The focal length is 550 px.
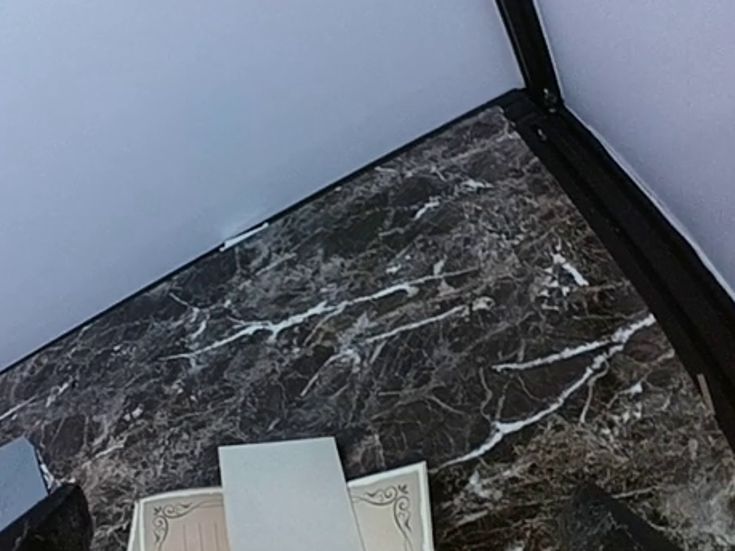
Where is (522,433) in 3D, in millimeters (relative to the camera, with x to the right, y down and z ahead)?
(101, 102, 337)

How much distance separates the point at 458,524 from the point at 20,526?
0.968 ft

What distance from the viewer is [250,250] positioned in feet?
1.890

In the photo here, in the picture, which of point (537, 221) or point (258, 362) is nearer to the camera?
point (537, 221)

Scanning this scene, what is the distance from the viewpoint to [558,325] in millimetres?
371

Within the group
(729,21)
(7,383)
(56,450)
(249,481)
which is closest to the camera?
(729,21)

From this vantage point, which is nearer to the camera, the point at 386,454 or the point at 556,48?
the point at 386,454

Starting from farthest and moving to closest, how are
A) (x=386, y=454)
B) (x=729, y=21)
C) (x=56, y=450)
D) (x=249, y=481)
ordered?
(x=56, y=450) → (x=386, y=454) → (x=249, y=481) → (x=729, y=21)

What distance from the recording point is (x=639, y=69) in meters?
0.341

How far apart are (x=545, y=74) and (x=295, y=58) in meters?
0.259

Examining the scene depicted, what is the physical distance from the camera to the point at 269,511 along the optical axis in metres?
0.330

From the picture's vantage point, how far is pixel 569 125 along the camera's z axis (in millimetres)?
497

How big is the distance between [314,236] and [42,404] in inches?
15.88

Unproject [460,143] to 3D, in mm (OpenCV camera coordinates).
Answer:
(93, -130, 531)

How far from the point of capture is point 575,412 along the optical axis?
0.329 metres

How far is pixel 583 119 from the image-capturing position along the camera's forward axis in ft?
1.635

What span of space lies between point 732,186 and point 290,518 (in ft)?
1.133

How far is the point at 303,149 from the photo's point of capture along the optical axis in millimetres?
571

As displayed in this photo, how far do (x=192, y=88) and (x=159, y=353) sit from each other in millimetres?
273

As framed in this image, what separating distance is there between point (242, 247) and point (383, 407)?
0.275m

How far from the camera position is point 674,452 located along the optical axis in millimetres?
283

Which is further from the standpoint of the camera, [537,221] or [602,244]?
[537,221]

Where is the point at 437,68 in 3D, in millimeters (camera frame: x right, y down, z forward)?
(75, -212, 536)
